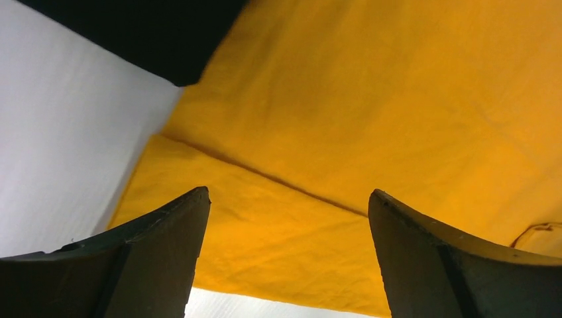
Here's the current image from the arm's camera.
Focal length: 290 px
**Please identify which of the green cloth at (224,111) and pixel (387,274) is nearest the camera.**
green cloth not visible

